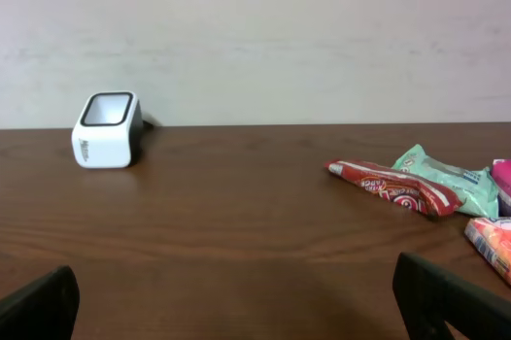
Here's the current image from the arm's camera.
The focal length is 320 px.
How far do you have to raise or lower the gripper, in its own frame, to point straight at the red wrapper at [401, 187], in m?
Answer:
Down: 0.099m
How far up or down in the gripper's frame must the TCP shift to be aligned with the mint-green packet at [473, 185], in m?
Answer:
Down: 0.088m
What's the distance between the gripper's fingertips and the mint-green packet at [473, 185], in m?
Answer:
0.382m
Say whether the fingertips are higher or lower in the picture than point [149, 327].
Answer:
Higher
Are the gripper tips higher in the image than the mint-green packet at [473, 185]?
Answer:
No
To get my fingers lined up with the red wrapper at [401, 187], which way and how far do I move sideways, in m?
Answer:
Right: 0.205m
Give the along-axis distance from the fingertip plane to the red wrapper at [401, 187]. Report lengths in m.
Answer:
0.262m
